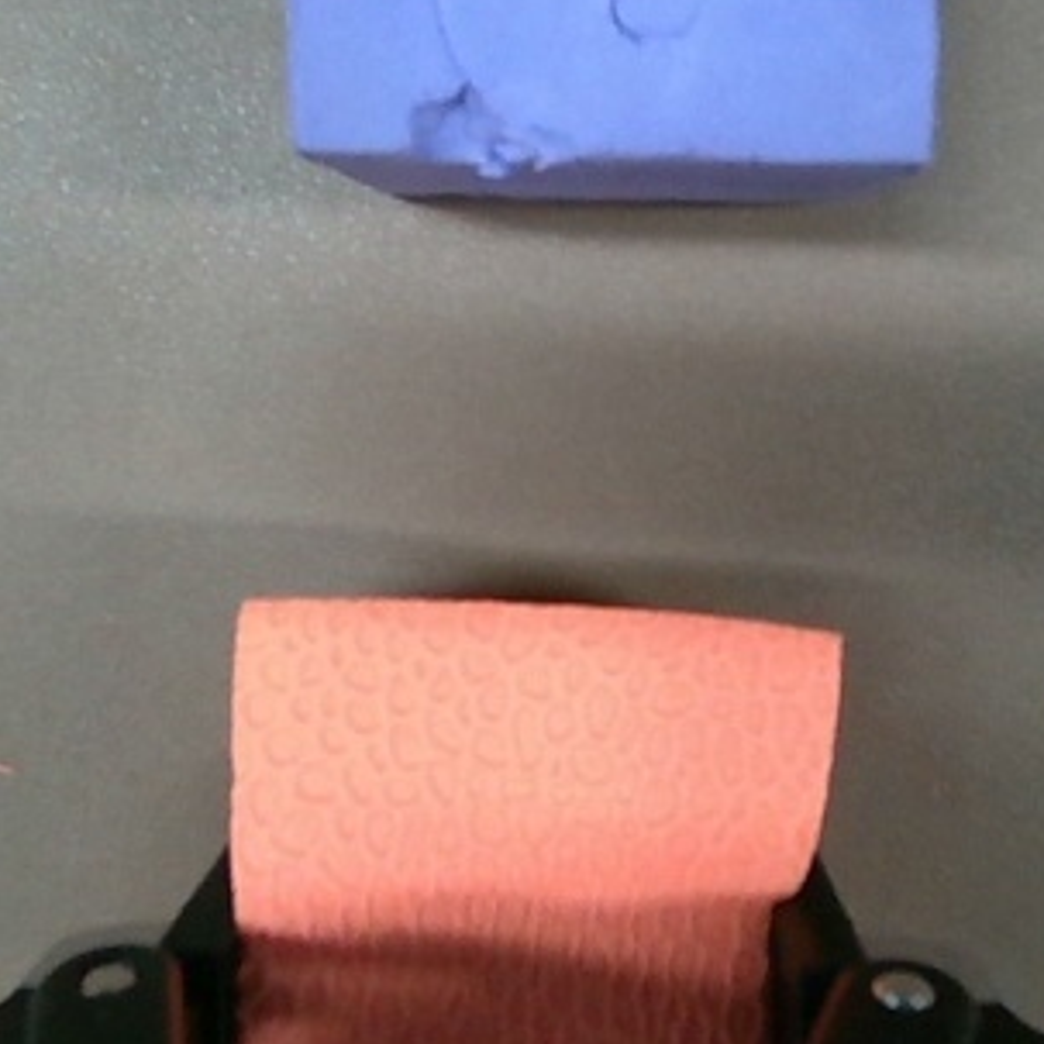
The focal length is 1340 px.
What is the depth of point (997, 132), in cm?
18.4
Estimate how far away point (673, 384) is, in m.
0.19
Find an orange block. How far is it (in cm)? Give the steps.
Location: (522, 828)
Edges: (240, 908), (767, 922)
Apparent size = √((767 - 240)² + (922 - 908)²) = 527 px
Physical size ≈ 5.2 cm
Depth = focal length · physical size / apparent size = 1340 · 5.2 / 527 = 13.2 cm
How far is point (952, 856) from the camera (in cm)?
19.4
